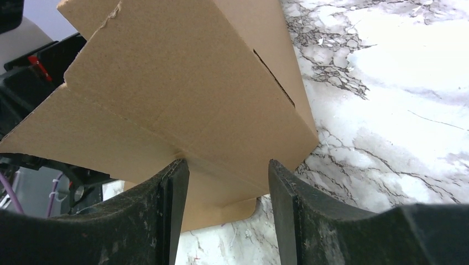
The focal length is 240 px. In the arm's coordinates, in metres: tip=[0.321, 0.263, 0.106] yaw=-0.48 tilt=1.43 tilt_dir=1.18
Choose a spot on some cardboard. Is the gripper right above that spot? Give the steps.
Cardboard: pixel (183, 88)
Spot straight below the gripper: (287, 198)
Gap right in the image ≈ 0.012 m, ignoring height (the point only appears left of the landing spot because of the viewpoint)
Gap up in the image ≈ 0.016 m
Image right, in the arm's axes = (cos(yaw), sin(yaw)) = (cos(-0.48), sin(-0.48)) = (0.887, -0.462)
Image up, in the arm's axes = (-sin(yaw), cos(yaw)) = (0.462, 0.887)
Move = gap right * image right + gap up * image up = 0.012 * (0.887, -0.462) + 0.016 * (0.462, 0.887) = (0.018, 0.009) m
Target = tip + move = (0.321, 0.263) + (0.018, 0.009) = (0.339, 0.272) m
Distance to move = sqrt(0.018^2 + 0.009^2) = 0.02012 m
Lined up (within 0.02 m)? 0.02012 >= 0.02, so no
